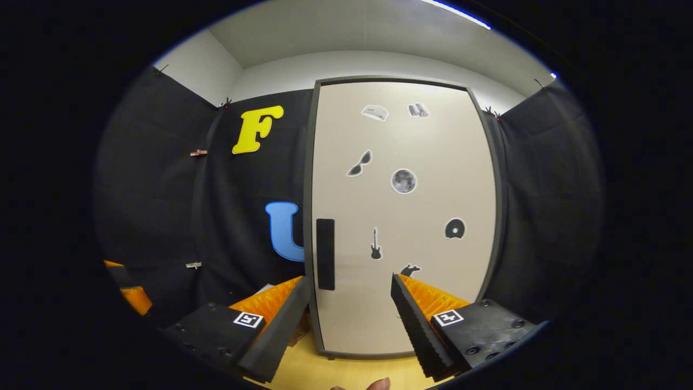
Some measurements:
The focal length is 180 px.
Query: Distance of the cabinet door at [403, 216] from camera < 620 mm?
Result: yep
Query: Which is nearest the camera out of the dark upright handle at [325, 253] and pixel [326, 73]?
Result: dark upright handle at [325, 253]
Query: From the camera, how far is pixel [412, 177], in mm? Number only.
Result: 290
